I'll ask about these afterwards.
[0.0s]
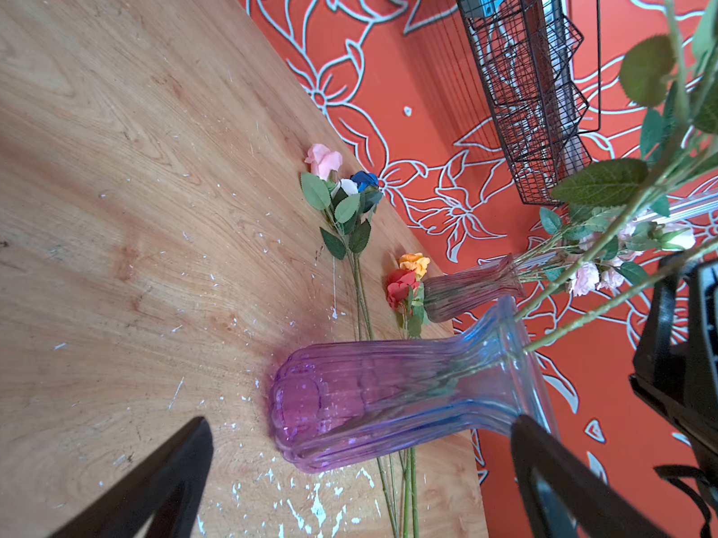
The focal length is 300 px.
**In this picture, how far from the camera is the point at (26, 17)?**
It's 206 mm away.

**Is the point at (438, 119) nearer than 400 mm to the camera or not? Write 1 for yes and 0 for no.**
0

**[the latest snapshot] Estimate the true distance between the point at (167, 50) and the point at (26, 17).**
I get 111 mm.

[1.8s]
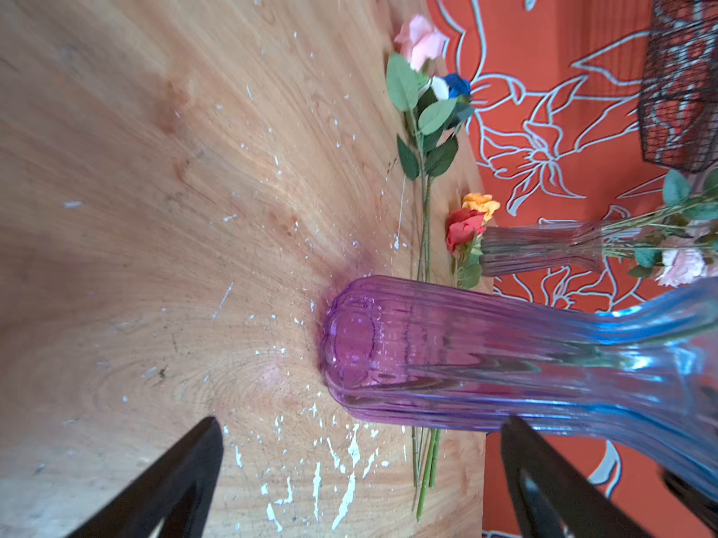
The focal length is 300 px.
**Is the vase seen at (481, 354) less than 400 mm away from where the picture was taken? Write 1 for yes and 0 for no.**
1

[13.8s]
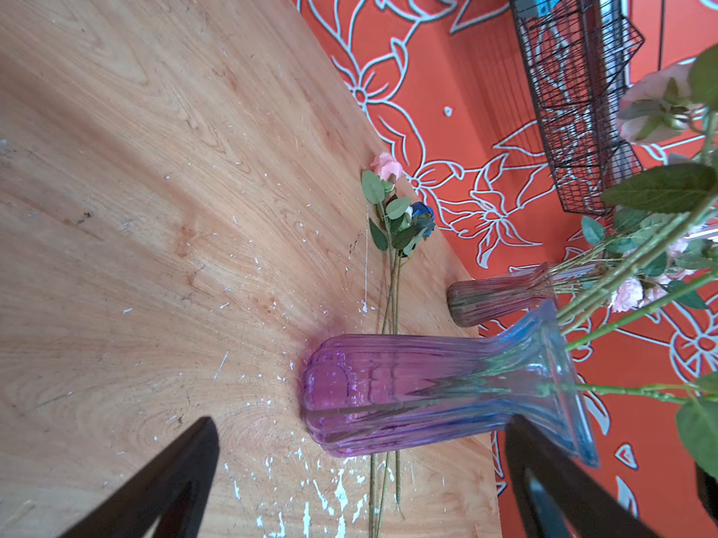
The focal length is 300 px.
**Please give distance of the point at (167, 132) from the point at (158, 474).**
About 251 mm, straight-line.

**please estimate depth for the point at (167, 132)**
Approximately 243 mm.

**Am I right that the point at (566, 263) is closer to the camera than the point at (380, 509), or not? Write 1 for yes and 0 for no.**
0

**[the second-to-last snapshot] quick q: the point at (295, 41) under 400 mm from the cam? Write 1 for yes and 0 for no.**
1

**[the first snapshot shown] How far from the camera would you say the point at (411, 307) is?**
606 mm, roughly.

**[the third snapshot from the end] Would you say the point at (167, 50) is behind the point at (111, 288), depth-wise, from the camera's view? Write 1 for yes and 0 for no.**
1

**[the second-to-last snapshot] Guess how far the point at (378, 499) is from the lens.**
299 mm from the camera.

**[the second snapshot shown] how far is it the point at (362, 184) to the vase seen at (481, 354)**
Best guess: 179 mm.

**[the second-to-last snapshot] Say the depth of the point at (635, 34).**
Roughly 443 mm.

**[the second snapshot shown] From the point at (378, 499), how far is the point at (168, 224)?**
roughly 297 mm

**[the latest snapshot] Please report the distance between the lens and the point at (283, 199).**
Somewhere near 338 mm.

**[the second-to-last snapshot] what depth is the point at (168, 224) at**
The camera is 145 mm from the point at (168, 224).

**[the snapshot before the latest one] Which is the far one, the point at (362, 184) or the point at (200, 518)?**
My answer is the point at (362, 184).

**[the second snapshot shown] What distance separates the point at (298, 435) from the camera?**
About 213 mm.

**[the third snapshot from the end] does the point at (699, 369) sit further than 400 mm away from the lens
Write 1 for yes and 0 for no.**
0

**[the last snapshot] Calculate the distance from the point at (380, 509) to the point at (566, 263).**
Straight line: 566 mm.

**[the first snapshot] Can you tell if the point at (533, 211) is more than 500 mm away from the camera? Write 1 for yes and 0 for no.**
1

